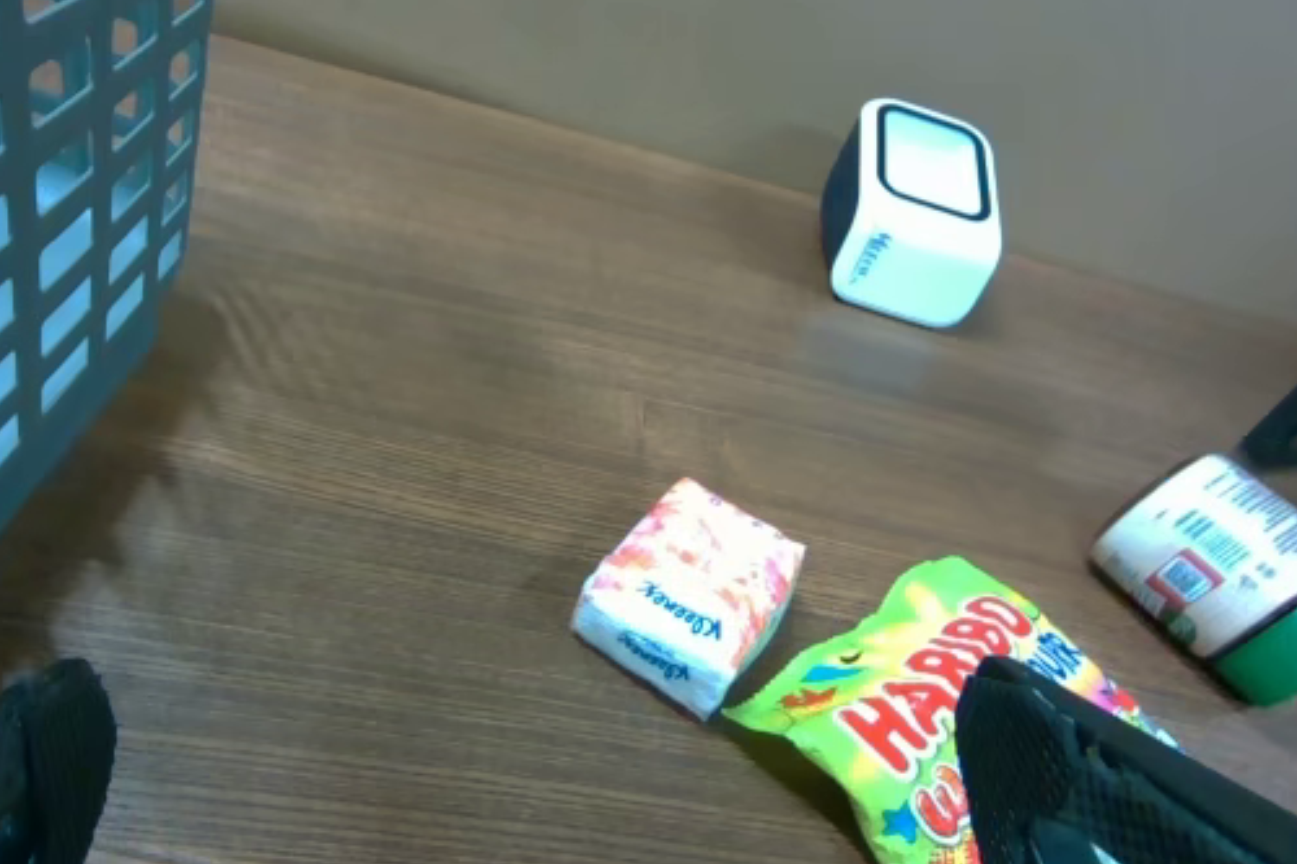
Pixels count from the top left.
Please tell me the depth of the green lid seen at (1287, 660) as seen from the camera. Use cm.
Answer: 31.1
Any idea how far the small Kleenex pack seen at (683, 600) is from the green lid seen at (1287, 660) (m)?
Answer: 0.240
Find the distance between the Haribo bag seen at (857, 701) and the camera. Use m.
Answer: 0.258
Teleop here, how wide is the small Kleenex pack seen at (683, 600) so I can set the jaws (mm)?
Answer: 54
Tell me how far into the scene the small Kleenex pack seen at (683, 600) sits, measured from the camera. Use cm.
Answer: 26.5
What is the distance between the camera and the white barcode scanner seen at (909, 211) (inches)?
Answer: 18.6
